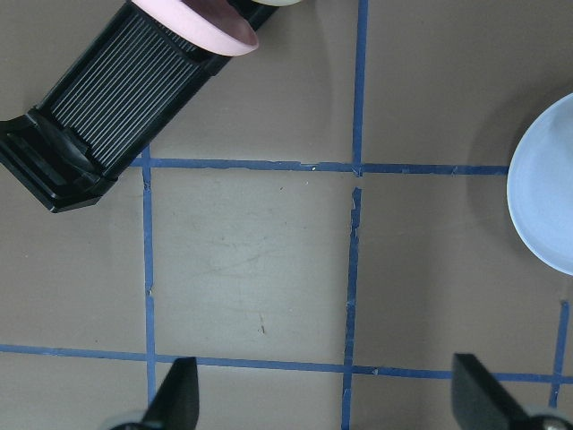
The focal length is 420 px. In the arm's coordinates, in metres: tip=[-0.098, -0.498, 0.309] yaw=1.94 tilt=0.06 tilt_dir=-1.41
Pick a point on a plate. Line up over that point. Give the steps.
Plate: pixel (540, 178)
Where the gripper would land: (318, 238)
Gap right in the image ≈ 0.238 m
Gap up in the image ≈ 0.062 m
Image right, in the arm's axes = (cos(yaw), sin(yaw)) = (cos(1.94), sin(1.94)) = (-0.361, 0.933)
Image up, in the arm's axes = (-sin(yaw), cos(yaw)) = (-0.933, -0.361)
Move = gap right · image right + gap up · image up = 0.238 · (-0.361, 0.933) + 0.062 · (-0.933, -0.361) = (-0.144, 0.200) m
Goal = tip + move = (-0.098, -0.498) + (-0.144, 0.200) = (-0.242, -0.298) m
Distance to move = √((-0.144)² + 0.200²) = 0.246 m
Lined up to begin with (within 0.02 m)? 0.246 ≥ 0.02, so no
